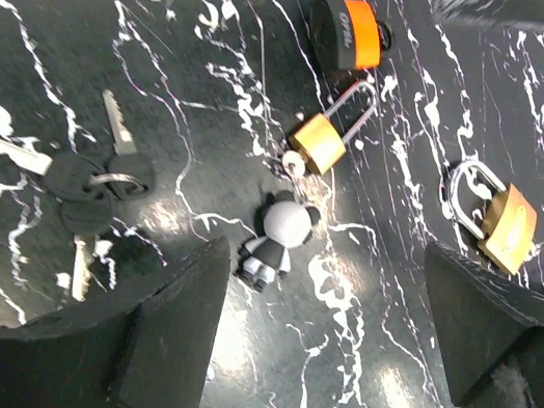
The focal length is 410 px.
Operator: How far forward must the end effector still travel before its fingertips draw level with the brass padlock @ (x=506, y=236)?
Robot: 11.8 cm
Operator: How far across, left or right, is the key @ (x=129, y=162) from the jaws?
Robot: left 9.7 cm
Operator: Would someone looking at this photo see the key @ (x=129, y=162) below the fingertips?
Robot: no
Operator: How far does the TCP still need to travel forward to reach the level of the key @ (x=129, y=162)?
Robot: 5.8 cm
